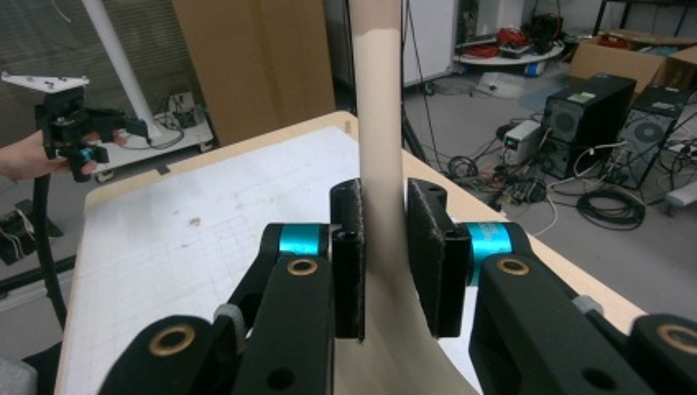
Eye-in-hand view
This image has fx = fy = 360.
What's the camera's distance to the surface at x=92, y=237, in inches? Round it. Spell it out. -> twenty-three inches
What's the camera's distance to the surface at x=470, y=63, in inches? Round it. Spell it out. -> one hundred three inches
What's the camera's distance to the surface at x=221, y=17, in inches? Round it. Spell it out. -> sixty-nine inches
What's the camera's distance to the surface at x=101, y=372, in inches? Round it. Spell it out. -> fifteen inches
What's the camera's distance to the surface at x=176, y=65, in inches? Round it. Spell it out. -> one hundred two inches
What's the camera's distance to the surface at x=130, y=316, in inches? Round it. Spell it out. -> seventeen inches
